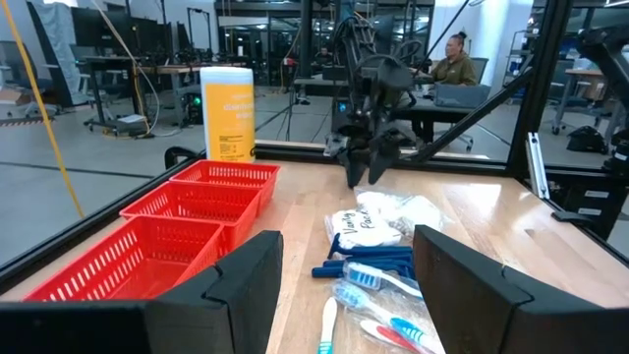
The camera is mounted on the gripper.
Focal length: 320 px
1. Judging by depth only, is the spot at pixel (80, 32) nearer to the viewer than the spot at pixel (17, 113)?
yes
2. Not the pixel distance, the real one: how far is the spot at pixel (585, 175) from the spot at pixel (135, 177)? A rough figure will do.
The distance separating the spot at pixel (585, 175) and the spot at pixel (135, 177) is roughly 3.0 metres.
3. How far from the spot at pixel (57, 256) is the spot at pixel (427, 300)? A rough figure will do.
The distance from the spot at pixel (427, 300) to the spot at pixel (57, 256) is 0.5 metres.
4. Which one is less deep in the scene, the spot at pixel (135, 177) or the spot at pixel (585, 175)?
Comparing how far the spot at pixel (135, 177) and the spot at pixel (585, 175) are from the camera, the nearer is the spot at pixel (585, 175).
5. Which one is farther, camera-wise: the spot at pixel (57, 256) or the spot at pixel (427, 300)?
Between the spot at pixel (57, 256) and the spot at pixel (427, 300), the object deeper in the scene is the spot at pixel (57, 256).
